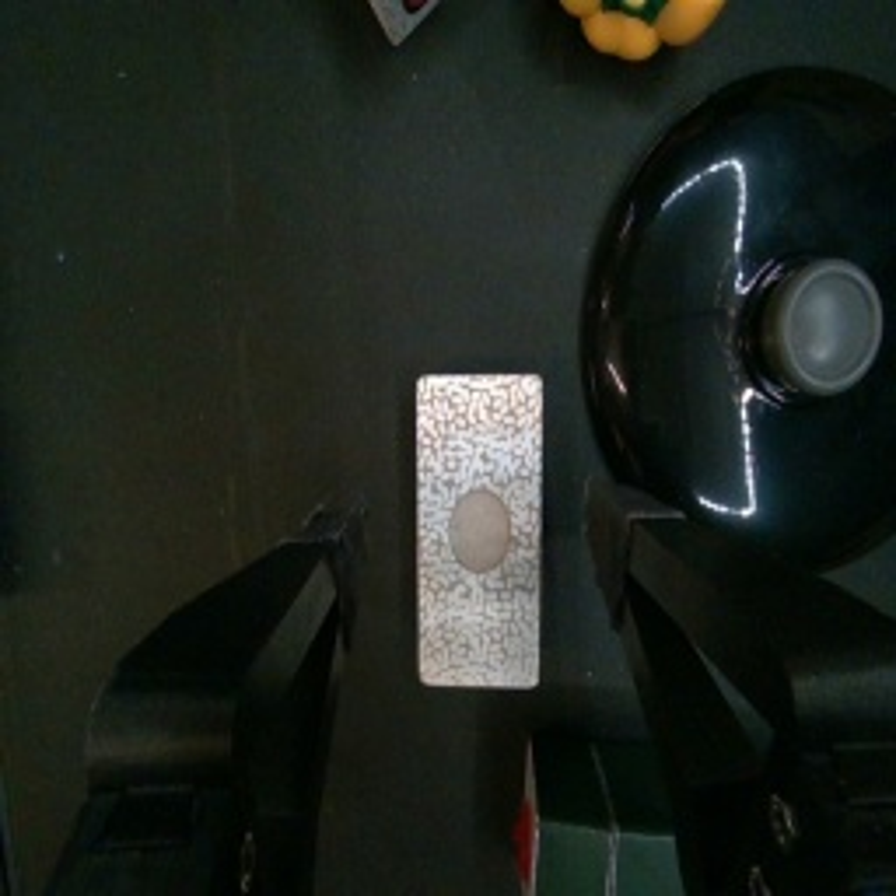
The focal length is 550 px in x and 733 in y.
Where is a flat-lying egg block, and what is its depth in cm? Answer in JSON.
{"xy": [481, 533], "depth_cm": 16.8}
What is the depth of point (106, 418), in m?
0.196
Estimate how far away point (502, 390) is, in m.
0.165
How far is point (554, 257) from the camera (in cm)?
18.3
